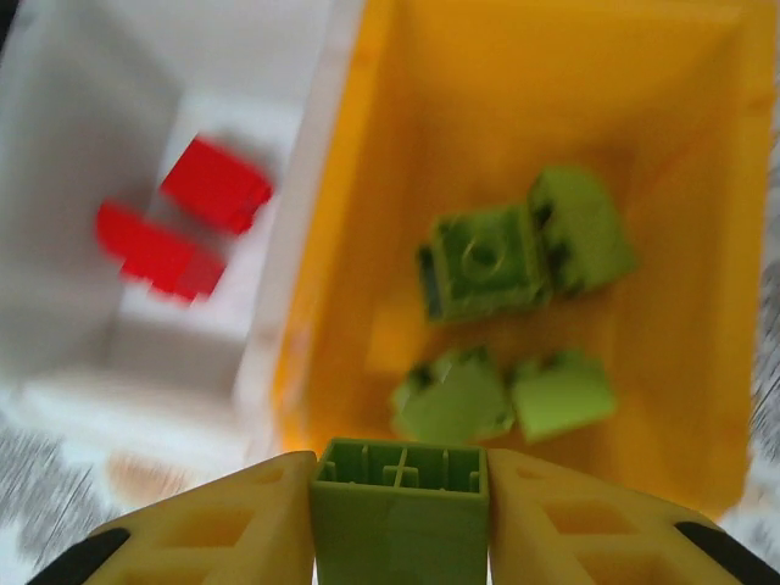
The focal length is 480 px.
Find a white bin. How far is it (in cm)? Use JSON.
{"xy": [73, 146], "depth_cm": 18.1}
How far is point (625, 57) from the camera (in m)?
0.151
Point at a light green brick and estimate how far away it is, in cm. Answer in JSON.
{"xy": [401, 505], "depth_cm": 7.7}
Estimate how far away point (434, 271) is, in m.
0.170
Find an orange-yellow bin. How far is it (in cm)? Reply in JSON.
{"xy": [367, 146], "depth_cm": 14.4}
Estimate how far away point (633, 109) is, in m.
0.173
